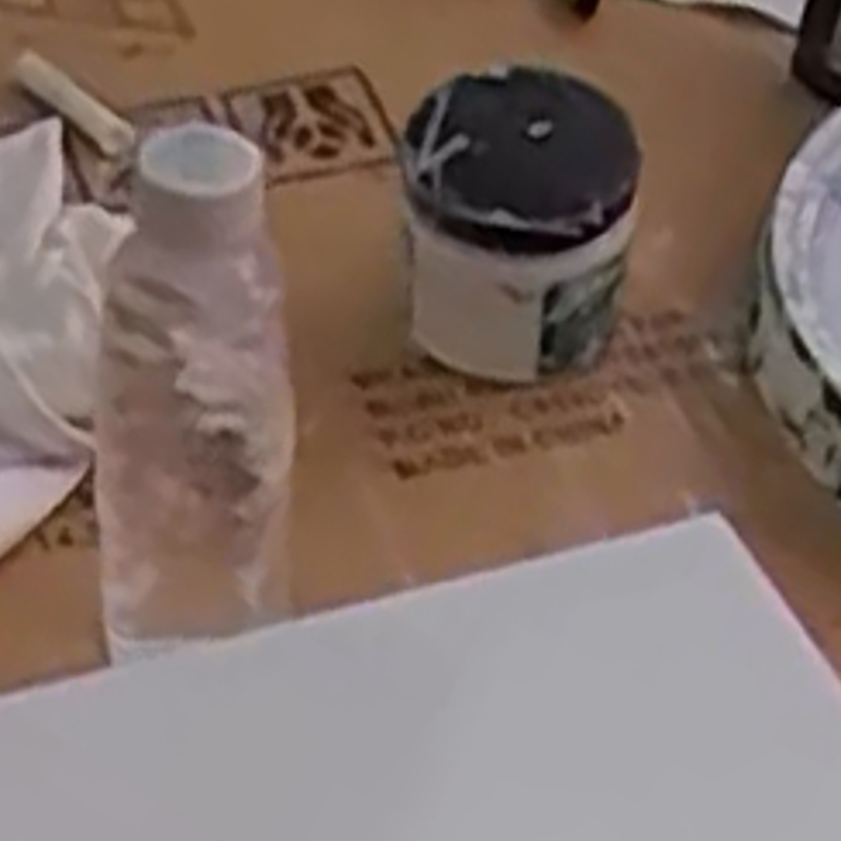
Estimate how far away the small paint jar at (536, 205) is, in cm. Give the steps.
Opposite edges: (520, 64), (520, 385)
Real span ≈ 11.0 cm
Span in pixels = 385 - 64 = 321 px
Focal length ≈ 2110 px
Depth = focal length × real span / span in pixels = 2110 × 11.0 / 321 = 72.3 cm
